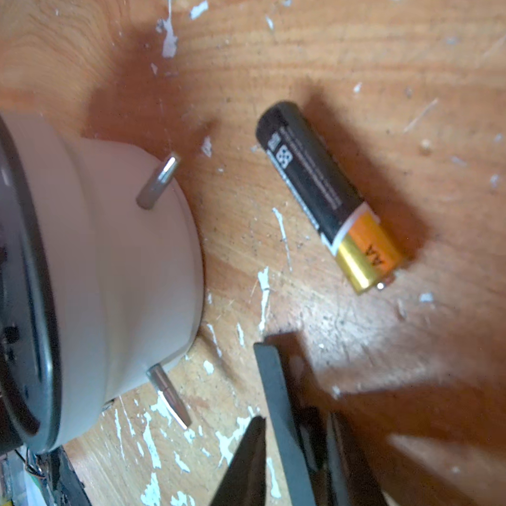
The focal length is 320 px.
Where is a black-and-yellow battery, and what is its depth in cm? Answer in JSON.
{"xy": [345, 222], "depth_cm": 7.2}
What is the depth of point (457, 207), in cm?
6.9
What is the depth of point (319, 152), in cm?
7.7
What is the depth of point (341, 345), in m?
0.093
